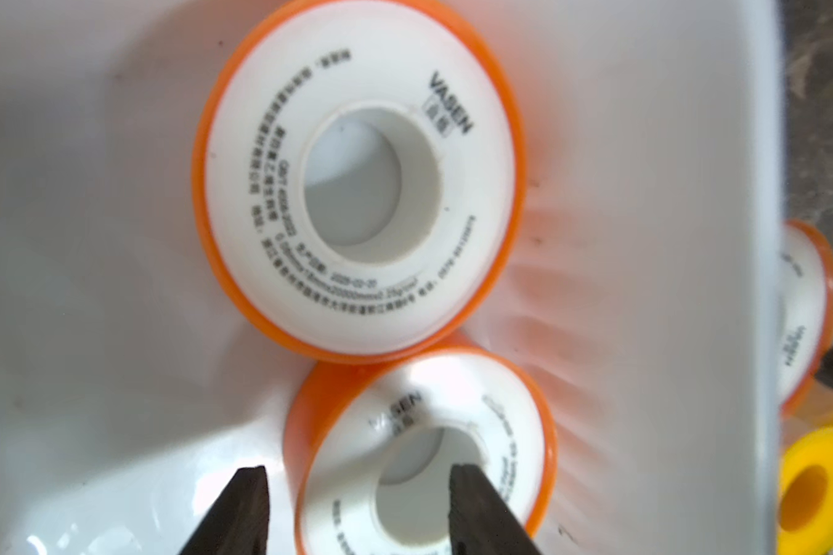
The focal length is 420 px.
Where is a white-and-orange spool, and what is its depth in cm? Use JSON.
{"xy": [363, 55], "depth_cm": 8.0}
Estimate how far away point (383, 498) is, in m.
0.11
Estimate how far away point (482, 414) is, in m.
0.10
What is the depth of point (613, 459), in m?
0.10
